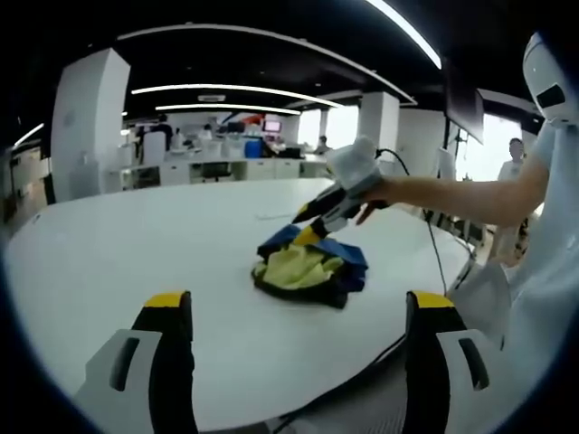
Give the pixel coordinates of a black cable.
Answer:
(439, 262)

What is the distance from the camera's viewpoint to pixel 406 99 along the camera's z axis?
3.685 metres

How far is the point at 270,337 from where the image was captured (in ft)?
0.821

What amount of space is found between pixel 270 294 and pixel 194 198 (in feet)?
2.244

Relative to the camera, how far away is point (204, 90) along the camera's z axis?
15.056 feet

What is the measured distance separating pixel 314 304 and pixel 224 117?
25.139 feet

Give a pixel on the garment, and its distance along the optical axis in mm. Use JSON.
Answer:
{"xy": [308, 271], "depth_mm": 352}

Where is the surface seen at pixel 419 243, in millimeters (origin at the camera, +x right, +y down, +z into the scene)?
(441, 115, 583)

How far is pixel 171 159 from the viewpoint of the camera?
211.4 centimetres

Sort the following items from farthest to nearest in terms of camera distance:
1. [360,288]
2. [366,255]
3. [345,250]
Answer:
1. [366,255]
2. [345,250]
3. [360,288]

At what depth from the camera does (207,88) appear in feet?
14.282

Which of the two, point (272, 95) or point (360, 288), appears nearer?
point (360, 288)

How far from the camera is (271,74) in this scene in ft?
12.040

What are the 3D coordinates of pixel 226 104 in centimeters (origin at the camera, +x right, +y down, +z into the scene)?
(-243.6, -372.2, 558.4)

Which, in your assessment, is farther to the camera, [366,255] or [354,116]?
[354,116]

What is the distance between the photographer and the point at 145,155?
1.770 metres

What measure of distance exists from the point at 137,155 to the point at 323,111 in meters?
5.752

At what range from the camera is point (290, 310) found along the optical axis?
0.311 m

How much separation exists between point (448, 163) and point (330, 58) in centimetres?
306.7
